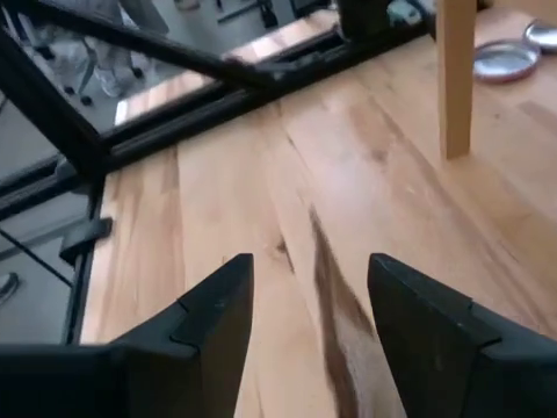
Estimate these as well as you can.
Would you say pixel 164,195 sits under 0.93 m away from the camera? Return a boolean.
true
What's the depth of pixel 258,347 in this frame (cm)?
25 cm
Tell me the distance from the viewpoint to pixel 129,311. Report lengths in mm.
302 mm
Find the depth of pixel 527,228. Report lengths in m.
0.24 m
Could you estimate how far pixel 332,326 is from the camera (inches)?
9 in
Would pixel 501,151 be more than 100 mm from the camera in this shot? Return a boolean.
true
